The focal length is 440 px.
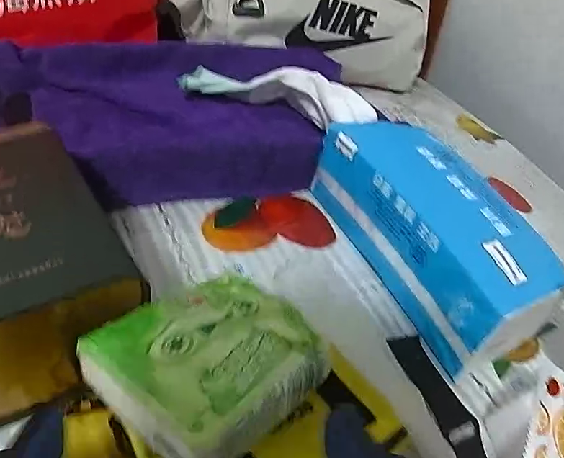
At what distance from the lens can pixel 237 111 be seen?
369 mm

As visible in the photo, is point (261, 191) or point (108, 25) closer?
point (261, 191)

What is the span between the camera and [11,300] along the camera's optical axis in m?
0.11

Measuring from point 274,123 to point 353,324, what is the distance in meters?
0.20

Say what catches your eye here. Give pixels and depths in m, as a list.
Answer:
- blue-and-white tissue pack [439, 243]: 0.205 m
- white sock [311, 91]: 0.349 m
- grey fabric pouch [296, 5]: 0.431 m
- small fruit-printed sachet [560, 435]: 0.154 m
- crumpled purple towel [160, 125]: 0.320 m
- green-wrapped tissue pack [202, 371]: 0.119 m

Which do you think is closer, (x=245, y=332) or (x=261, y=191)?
(x=245, y=332)

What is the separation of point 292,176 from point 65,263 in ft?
0.60

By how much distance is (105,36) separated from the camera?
15.19 inches

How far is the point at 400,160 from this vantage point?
0.25 metres

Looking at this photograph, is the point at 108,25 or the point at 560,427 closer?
the point at 560,427

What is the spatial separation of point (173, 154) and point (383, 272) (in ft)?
0.45

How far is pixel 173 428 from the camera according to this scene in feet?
0.34

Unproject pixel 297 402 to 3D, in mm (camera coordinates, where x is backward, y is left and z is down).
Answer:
(-129, -6, 53)

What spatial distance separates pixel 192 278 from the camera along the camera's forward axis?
0.22m

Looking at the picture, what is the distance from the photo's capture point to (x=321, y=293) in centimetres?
23.4

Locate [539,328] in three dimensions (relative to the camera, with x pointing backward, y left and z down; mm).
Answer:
(-233, -160, 52)

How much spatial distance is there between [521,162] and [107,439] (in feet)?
1.74

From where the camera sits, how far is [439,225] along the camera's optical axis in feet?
0.69
